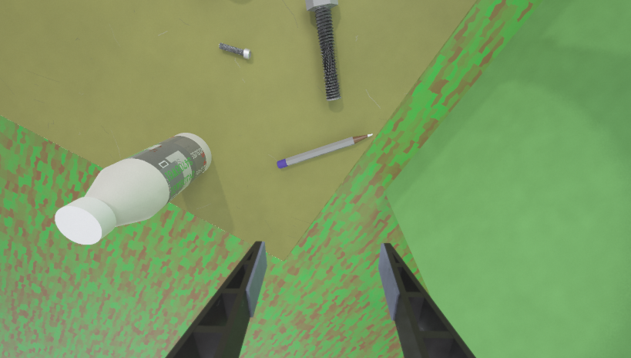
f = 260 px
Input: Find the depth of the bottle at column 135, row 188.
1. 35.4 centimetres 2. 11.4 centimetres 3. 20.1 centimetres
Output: 3
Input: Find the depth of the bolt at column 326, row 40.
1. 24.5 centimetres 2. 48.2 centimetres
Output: 1
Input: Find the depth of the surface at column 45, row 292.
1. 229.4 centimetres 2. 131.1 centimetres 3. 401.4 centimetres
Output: 2
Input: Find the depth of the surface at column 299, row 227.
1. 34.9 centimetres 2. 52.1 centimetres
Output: 1
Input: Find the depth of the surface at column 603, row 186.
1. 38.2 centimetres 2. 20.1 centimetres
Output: 1
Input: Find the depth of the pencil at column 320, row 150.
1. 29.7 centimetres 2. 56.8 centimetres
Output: 1
